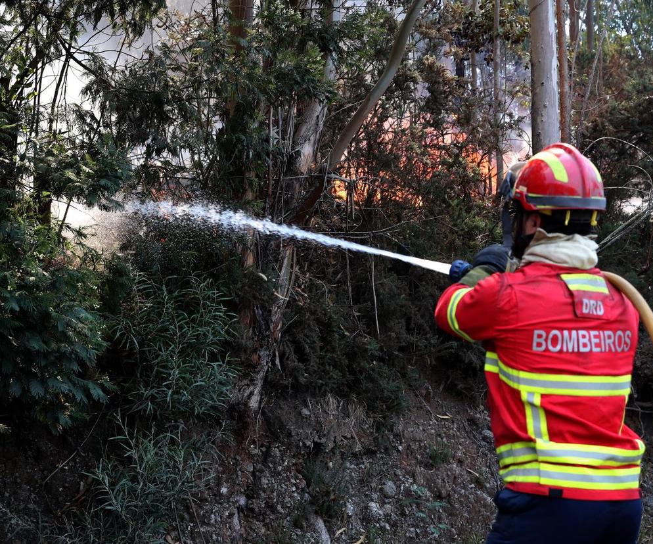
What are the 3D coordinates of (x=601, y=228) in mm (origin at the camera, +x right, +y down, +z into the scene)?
(3824, -599, 9375)

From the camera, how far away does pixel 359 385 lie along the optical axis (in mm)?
6133

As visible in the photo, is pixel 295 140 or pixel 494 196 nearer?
pixel 295 140

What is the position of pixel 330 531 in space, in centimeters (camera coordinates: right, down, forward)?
(3, 197, 512)

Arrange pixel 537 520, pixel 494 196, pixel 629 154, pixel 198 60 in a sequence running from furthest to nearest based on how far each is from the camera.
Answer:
pixel 629 154
pixel 494 196
pixel 198 60
pixel 537 520

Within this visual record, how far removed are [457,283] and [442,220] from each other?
4647 mm

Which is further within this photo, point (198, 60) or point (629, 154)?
point (629, 154)

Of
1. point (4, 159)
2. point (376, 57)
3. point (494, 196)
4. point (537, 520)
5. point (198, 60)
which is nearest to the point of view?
point (537, 520)

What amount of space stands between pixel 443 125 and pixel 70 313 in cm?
541

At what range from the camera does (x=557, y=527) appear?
2502mm

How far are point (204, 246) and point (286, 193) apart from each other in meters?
0.91

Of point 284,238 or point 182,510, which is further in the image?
point 284,238

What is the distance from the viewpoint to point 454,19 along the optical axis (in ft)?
27.0

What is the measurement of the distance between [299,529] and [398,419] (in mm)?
1769

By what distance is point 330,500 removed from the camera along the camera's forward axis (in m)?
5.21

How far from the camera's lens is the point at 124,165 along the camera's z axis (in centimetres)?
411

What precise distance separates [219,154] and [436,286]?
3.31 m

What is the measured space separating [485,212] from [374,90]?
308cm

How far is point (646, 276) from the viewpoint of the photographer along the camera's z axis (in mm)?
9312

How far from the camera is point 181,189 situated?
5148mm

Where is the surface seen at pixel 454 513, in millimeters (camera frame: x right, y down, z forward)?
(1129, 2123, 5926)

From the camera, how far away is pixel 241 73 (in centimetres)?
458

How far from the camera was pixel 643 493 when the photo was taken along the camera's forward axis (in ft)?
23.5
